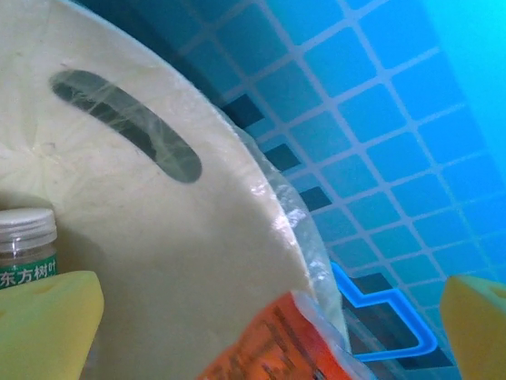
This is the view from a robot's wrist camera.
Q1. Suppose the white-capped bottle at (15, 248) gets towed away from the orange-label bottle at (274, 348). Which side of the white-capped bottle at (15, 248) is at the front, left or right?
A1. left

Q2. With +z pointing forward from the camera, does the white-capped bottle at (15, 248) have the greater z coordinate compared with the orange-label bottle at (274, 348)?
A2. yes

Q3. To shift a digital zoom from framing the orange-label bottle at (274, 348) to framing the white-capped bottle at (15, 248), which horizontal direction must the view pan in the image, right or left?
A3. left

